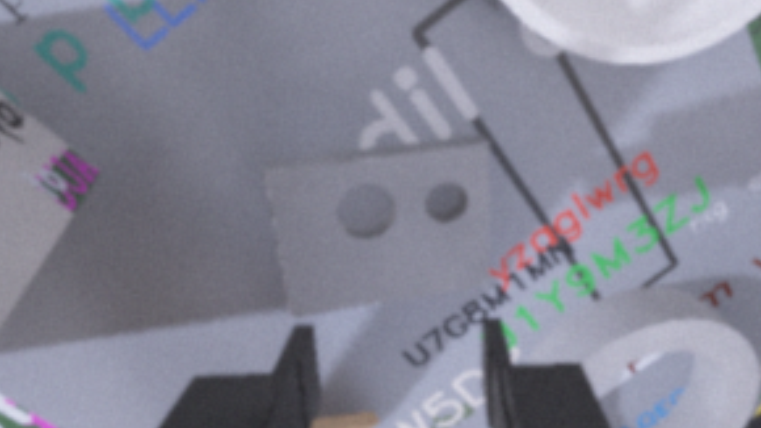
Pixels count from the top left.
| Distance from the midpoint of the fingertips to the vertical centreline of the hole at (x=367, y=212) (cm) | 0.8 |
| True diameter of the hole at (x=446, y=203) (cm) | 1.5 |
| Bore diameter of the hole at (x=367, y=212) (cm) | 2.0 |
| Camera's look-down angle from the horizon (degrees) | 64 |
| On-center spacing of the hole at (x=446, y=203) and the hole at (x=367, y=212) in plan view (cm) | 2.7 |
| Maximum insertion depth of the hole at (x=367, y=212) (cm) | 0.6 |
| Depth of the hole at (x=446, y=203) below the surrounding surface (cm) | 0.8 |
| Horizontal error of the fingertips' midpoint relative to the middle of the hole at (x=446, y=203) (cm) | 3.0 |
